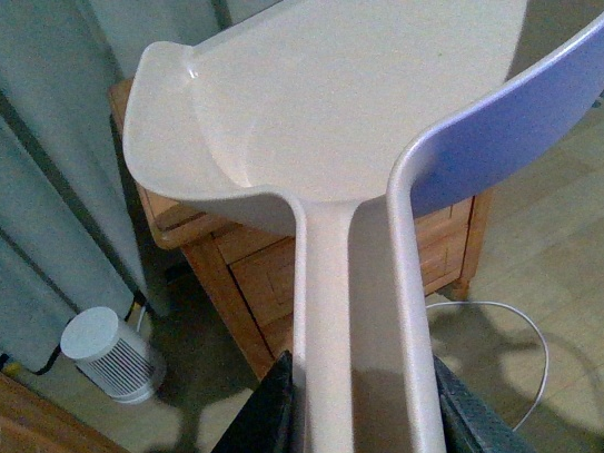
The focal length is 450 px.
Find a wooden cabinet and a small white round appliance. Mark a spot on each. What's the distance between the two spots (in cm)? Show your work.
Wooden cabinet: pixel (241, 278), depth ≈ 55.7 cm
Small white round appliance: pixel (111, 353), depth ≈ 77.3 cm
Offset in the image plane ≈ 29.7 cm
Depth offset = 77.3 - 55.7 = 21.6 cm
Total distance = √(offset in the image plane² + depth offset²) = √(29.7² + 21.6²) = 36.7 cm
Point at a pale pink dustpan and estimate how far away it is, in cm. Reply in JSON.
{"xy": [329, 100], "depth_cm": 22.5}
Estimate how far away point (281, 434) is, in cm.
7.4
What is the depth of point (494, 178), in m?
0.127
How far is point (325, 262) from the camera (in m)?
0.117
